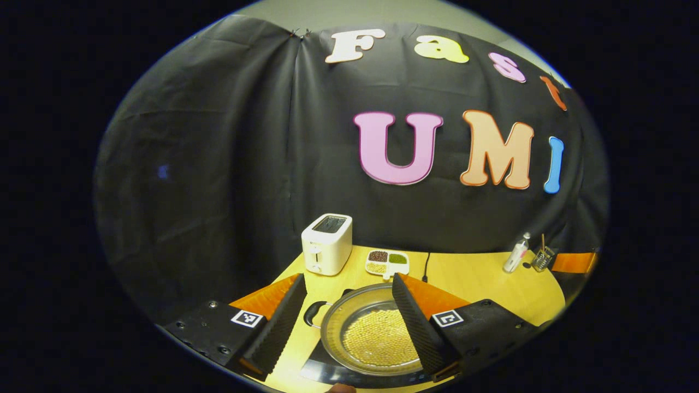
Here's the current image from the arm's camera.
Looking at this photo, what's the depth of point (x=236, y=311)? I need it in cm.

It's roughly 6.1 centimeters from the lens.

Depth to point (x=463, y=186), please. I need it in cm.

It's about 53.4 centimeters away.

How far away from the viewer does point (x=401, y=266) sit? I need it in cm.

It's 56.1 centimeters away.

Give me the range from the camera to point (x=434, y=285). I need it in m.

About 0.458 meters from the camera.

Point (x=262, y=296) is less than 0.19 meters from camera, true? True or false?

true

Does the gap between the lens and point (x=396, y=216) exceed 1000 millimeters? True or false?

false

